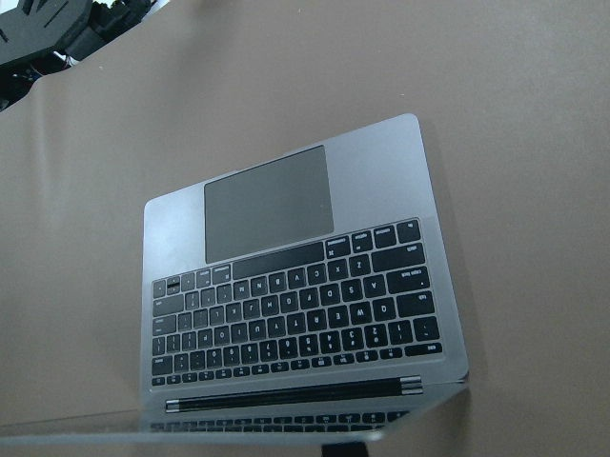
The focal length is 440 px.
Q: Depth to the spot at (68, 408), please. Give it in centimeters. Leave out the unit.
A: 47.4
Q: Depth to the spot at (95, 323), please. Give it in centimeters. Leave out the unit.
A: 48.8
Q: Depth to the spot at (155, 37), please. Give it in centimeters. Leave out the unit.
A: 56.9
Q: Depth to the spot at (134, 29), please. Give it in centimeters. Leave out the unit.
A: 59.4
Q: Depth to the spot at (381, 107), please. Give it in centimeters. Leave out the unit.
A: 39.2
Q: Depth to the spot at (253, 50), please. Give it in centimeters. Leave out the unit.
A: 48.3
